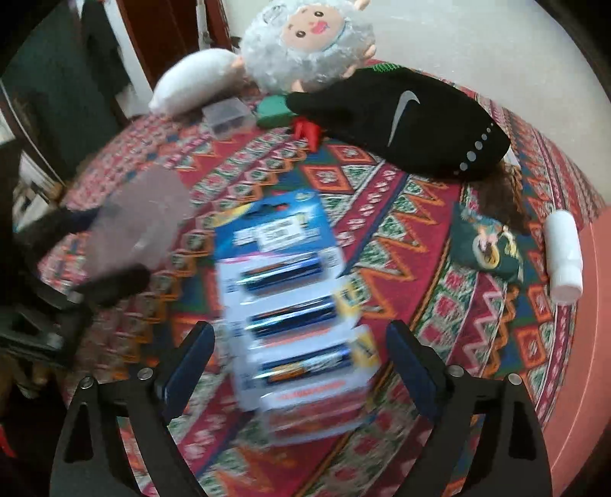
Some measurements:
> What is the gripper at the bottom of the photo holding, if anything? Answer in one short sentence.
The gripper's jaws are open and it isn't holding anything.
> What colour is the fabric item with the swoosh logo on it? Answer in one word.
Black
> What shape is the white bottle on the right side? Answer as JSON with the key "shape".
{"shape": "cylinder"}
> the point at [132, 349] further from lens than the point at [203, 181]
Answer yes or no.
No
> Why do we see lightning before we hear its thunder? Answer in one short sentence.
Light travels much faster through air than sound does.
> How far is the point at [214, 51] from where the picture was taken (centimetres)?
31.2 centimetres
